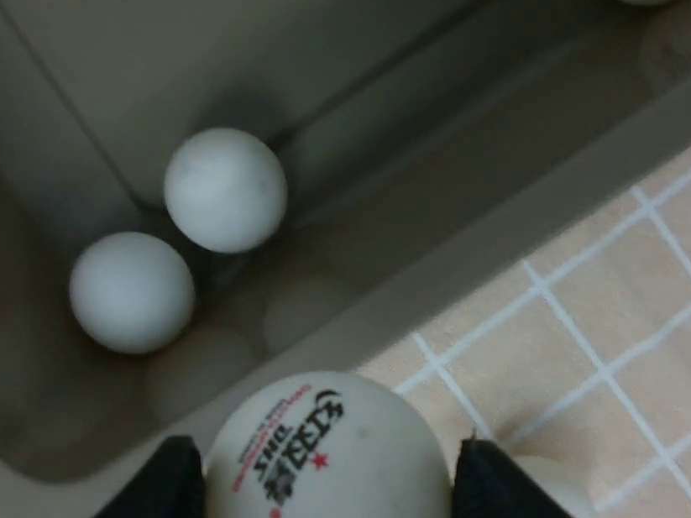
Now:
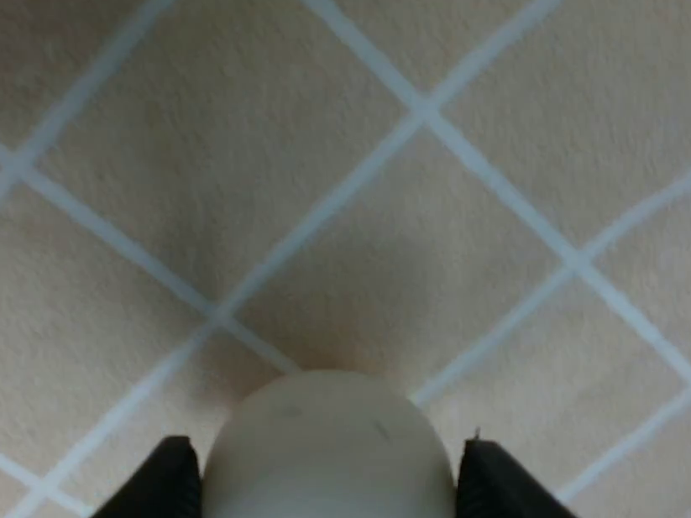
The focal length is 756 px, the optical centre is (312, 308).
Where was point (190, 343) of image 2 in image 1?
hidden
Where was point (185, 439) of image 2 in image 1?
on the gripper
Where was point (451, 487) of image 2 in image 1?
on the gripper
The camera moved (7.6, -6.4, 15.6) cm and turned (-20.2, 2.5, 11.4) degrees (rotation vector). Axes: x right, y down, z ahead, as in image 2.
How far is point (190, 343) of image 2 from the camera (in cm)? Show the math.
Same point in image 1: hidden, so can't triangulate
Depth ≈ 12.9 cm
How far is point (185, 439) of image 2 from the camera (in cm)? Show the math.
Same point in image 1: it moves with the camera, so can't triangulate
Depth ≈ 11.4 cm
